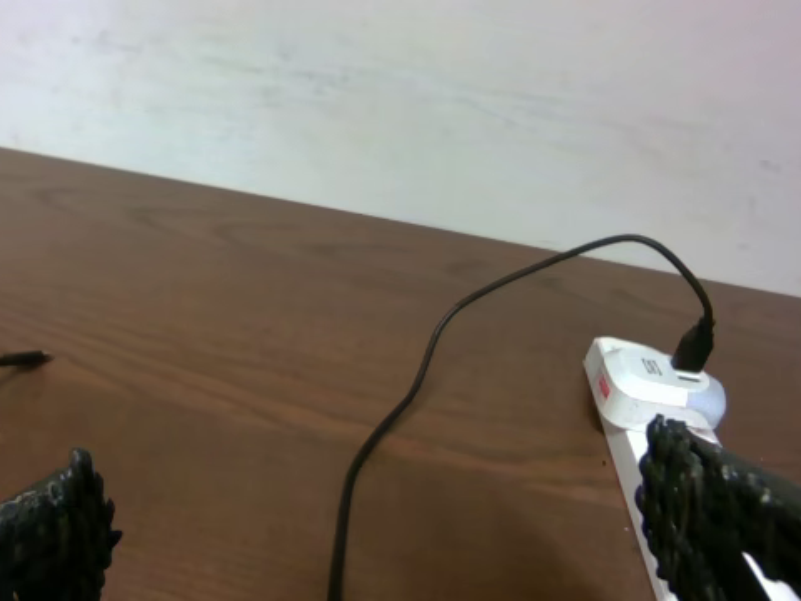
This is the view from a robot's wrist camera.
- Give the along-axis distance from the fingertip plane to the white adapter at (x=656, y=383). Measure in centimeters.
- 19.5 cm or so.
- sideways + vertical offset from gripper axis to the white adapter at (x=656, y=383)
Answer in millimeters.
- To center the white adapter at (x=656, y=383) on the tool axis, the gripper moves 174 mm right and 105 mm down.
